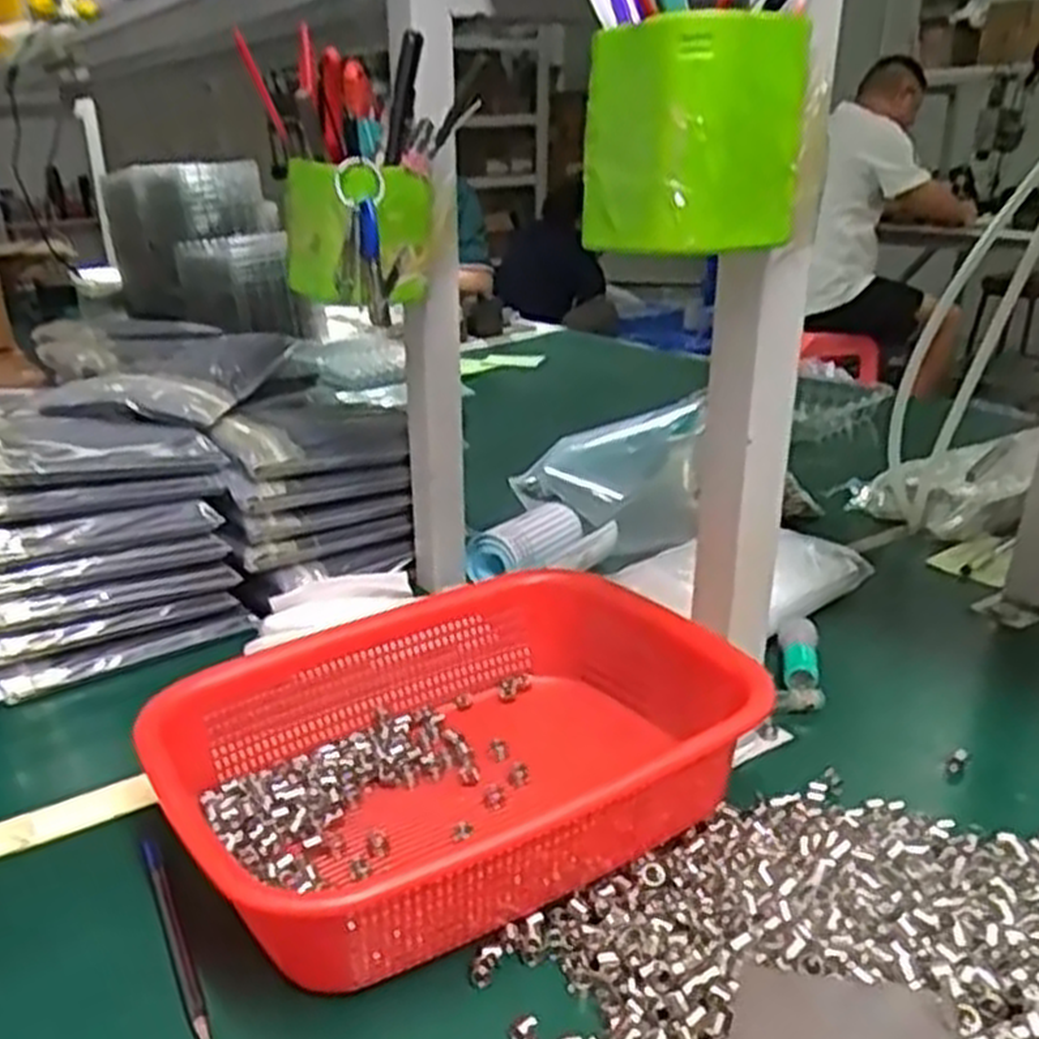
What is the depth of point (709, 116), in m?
0.370
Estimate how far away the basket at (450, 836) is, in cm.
50.5
